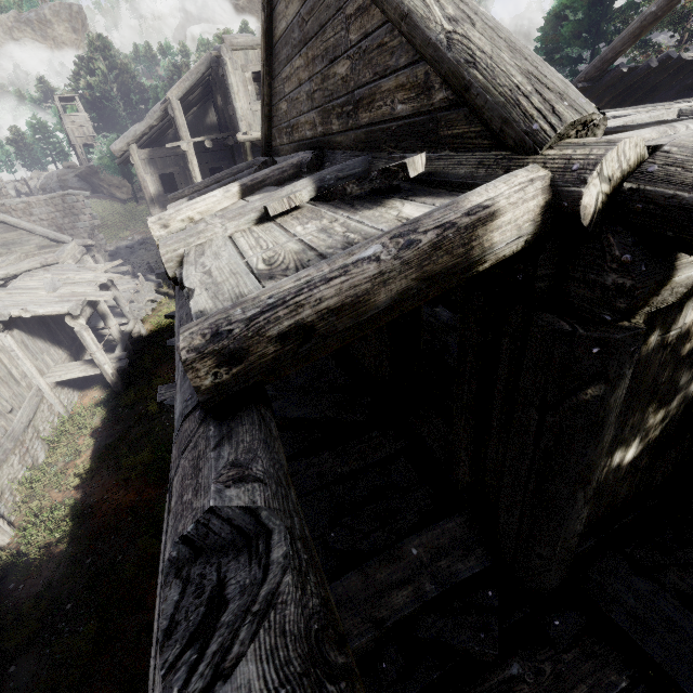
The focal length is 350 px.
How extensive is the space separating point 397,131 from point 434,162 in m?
0.79

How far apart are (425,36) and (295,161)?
115 inches

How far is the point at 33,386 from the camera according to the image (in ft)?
39.5

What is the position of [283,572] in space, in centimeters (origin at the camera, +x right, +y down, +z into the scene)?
(-18, 65, 99)

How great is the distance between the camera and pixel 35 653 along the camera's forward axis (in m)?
6.25

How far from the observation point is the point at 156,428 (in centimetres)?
1066

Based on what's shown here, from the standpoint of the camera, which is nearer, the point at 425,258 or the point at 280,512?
the point at 280,512

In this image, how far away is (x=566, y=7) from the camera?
20875mm

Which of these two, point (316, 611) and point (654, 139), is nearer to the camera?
point (316, 611)

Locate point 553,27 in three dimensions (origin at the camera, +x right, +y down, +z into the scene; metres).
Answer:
(16.62, -25.55, 27.77)

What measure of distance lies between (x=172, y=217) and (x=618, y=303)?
501 cm

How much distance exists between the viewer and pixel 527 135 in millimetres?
1981

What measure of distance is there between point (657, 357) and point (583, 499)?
1066 millimetres

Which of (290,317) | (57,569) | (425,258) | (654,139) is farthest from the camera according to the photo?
(57,569)

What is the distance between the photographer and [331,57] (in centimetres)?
402

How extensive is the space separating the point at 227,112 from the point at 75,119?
55693 mm

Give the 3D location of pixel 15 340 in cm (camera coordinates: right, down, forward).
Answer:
(-1128, -20, 1181)

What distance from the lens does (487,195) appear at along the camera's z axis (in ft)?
5.93

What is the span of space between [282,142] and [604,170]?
701 centimetres

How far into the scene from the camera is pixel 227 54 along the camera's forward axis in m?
12.6

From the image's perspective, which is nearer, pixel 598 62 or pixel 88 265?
pixel 598 62

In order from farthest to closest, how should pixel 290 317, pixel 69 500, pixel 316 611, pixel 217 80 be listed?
pixel 217 80, pixel 69 500, pixel 290 317, pixel 316 611

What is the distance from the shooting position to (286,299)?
1.55 m
